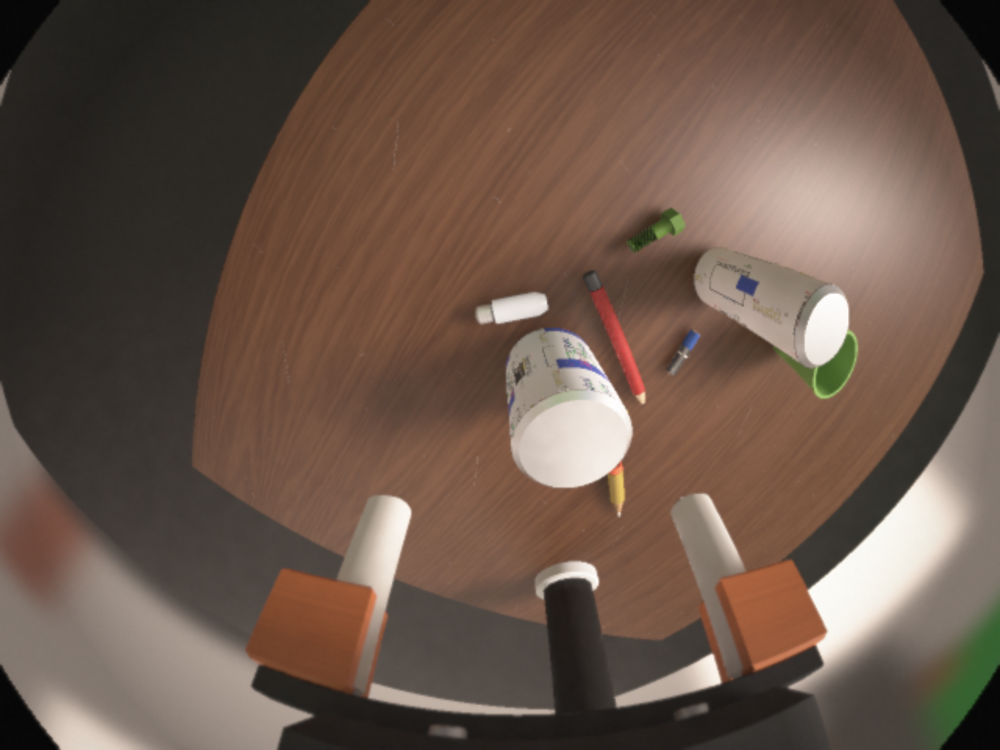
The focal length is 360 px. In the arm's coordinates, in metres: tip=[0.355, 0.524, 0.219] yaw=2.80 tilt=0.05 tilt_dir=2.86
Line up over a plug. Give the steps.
Plug: pixel (511, 308)
Where the gripper would land: (511, 304)
Offset right in the image ≈ 0.000 m
Offset up in the image ≈ -0.003 m
Image right, in the arm's axes = (cos(yaw), sin(yaw)) = (cos(2.80), sin(2.80)) = (-0.942, 0.335)
Image up, in the arm's axes = (-sin(yaw), cos(yaw)) = (-0.335, -0.942)
Move = offset right · image right + offset up · image up = 0.000 · (-0.942, 0.335) + (-0.003) · (-0.335, -0.942) = (0.001, 0.003) m
New position = tip + move = (0.355, 0.524) + (0.001, 0.003) = (0.356, 0.527) m
Length of the move = √(0.001² + 0.003²) = 0.003 m
Lined up before moving (within 0.02 m)? 0.003 < 0.02, so yes
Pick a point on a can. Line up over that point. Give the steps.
Can: pixel (563, 411)
Where the gripper would land: (511, 304)
Offset right in the image ≈ 0.025 m
Offset up in the image ≈ -0.034 m
Image right, in the arm's axes = (cos(yaw), sin(yaw)) = (cos(2.80), sin(2.80)) = (-0.942, 0.335)
Image up, in the arm's axes = (-sin(yaw), cos(yaw)) = (-0.335, -0.942)
Move = offset right · image right + offset up · image up = 0.025 · (-0.942, 0.335) + (-0.034) · (-0.335, -0.942) = (-0.012, 0.040) m
New position = tip + move = (0.355, 0.524) + (-0.012, 0.040) = (0.343, 0.564) m
Length of the move = √((-0.012)² + 0.040²) = 0.042 m
Lined up before moving (within 0.02 m)? 0.042 ≥ 0.02, so no
